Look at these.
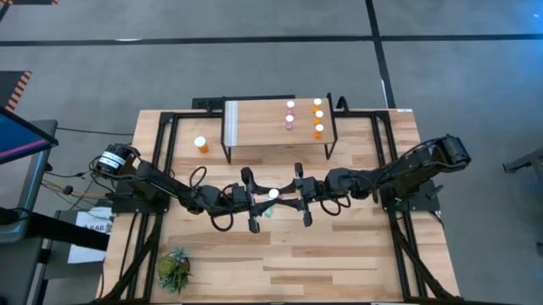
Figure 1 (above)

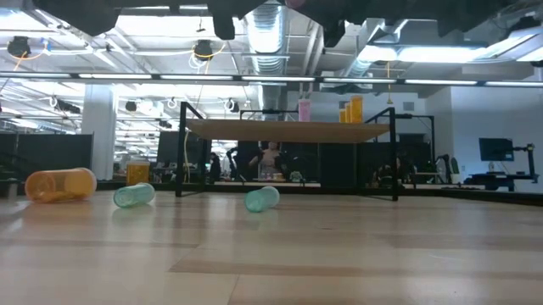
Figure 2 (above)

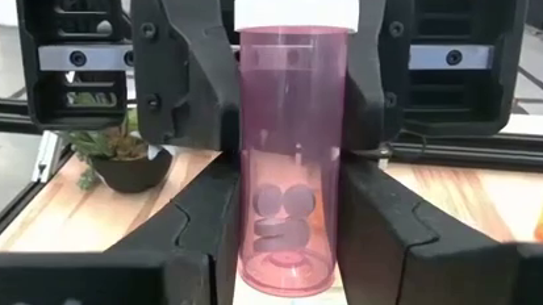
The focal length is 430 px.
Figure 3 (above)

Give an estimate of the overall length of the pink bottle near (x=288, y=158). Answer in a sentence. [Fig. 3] In the real world, the longest dimension of the pink bottle near (x=288, y=158) is about 5.7 cm.
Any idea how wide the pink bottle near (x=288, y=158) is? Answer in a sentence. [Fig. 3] The physical width of the pink bottle near (x=288, y=158) comes out to 2.1 cm.
